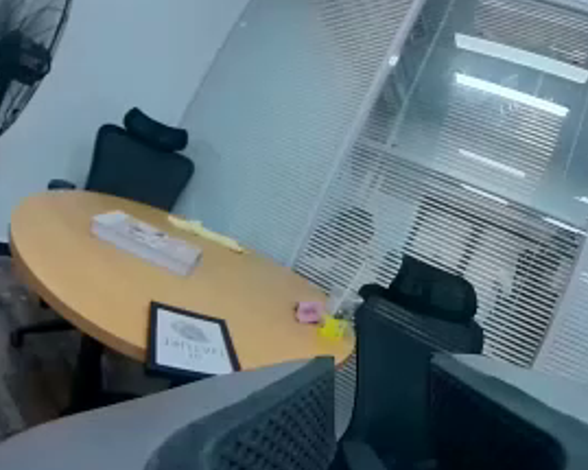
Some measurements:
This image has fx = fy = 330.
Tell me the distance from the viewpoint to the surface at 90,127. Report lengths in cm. Its depth is about 165 centimeters.
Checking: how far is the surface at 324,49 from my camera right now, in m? Looks like 1.54 meters.
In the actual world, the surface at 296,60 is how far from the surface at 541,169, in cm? 132 centimeters
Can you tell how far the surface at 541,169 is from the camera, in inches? The surface at 541,169 sits about 41 inches away.
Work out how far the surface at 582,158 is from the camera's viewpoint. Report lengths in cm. About 95 centimeters.
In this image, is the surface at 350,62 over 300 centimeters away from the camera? nope
